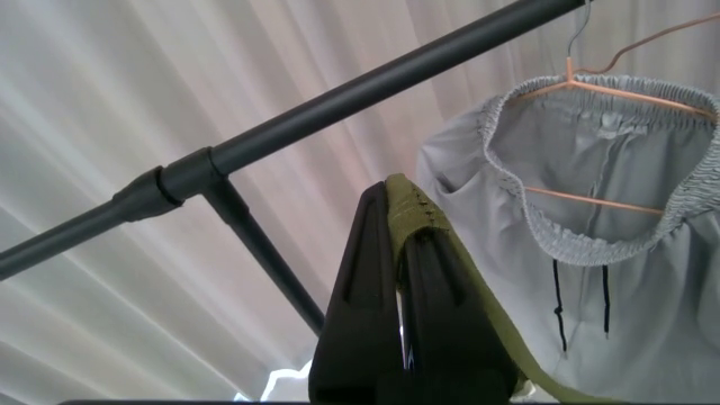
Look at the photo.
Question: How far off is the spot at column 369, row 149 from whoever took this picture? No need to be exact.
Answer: Roughly 101 centimeters

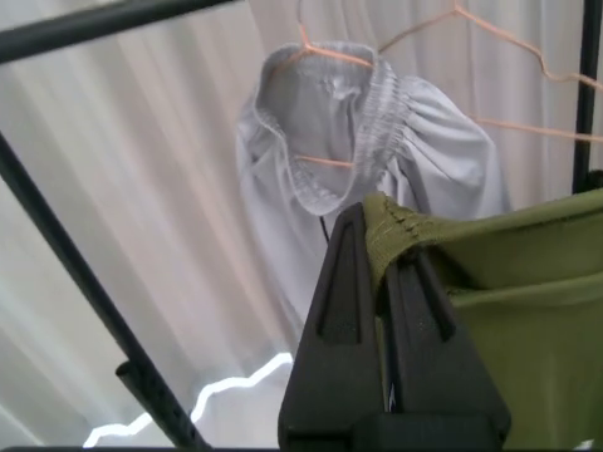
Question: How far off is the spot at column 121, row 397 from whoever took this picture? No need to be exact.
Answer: Roughly 133 centimeters

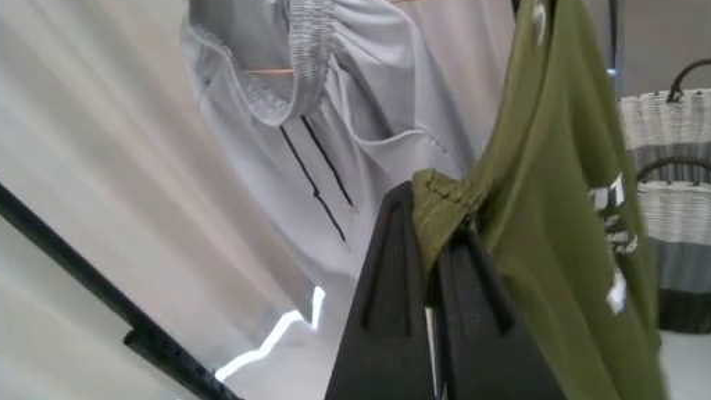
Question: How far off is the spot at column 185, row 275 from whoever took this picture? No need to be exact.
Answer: Roughly 124 centimeters

